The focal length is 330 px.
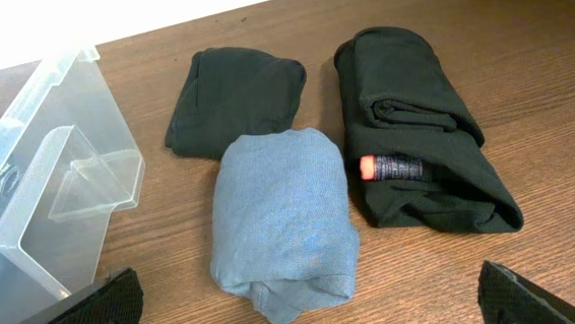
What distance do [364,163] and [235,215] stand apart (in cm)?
10.3

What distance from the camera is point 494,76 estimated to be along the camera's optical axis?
35.8 cm

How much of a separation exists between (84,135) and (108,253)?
9.7cm

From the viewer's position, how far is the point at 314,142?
226 mm

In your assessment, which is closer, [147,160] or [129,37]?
[147,160]

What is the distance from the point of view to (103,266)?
0.257m

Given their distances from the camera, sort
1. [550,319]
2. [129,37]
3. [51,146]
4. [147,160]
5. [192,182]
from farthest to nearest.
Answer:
1. [129,37]
2. [147,160]
3. [192,182]
4. [51,146]
5. [550,319]

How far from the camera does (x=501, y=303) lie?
0.078 meters

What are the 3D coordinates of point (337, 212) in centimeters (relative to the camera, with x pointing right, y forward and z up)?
(3.0, 19.5, -3.0)

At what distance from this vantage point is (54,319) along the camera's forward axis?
0.069 metres

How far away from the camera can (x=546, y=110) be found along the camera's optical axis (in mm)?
313

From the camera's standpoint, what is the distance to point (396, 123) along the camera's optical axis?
25.8 cm

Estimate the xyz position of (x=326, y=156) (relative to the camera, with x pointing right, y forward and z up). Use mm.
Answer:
(26, 219, 3)

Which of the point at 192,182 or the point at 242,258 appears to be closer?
the point at 242,258

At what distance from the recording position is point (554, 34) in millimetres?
401

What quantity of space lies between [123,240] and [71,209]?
57 millimetres

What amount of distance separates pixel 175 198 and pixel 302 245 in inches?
6.19

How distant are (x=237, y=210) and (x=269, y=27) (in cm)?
38.0

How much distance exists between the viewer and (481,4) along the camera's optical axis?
478 mm

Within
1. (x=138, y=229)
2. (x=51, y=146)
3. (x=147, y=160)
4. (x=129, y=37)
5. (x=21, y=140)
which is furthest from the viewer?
(x=129, y=37)

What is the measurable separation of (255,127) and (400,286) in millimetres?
172

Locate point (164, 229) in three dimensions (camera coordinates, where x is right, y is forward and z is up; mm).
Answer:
(-102, 274, -56)

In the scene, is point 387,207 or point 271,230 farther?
point 387,207
